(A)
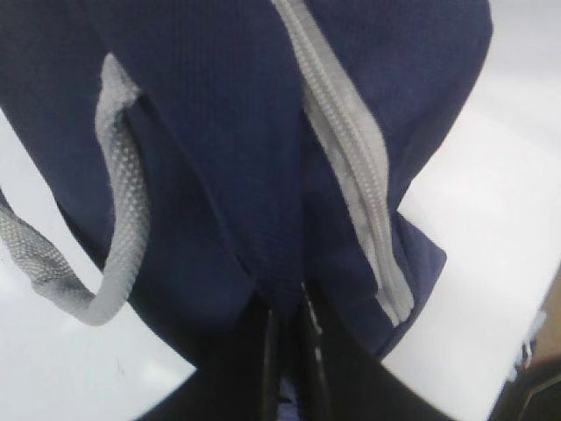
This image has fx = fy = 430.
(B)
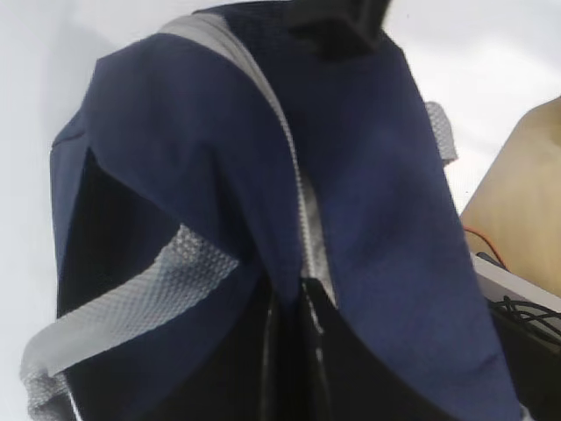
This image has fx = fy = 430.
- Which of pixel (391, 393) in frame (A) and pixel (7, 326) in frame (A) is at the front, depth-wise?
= pixel (391, 393) in frame (A)
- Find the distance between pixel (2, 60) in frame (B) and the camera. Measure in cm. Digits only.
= 30.7
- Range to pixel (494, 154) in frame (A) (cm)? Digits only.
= 31.6
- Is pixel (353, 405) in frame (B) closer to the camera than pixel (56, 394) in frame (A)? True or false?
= true
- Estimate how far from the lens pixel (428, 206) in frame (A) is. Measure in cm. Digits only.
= 30.7
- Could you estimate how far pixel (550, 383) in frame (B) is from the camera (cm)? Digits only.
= 58.3
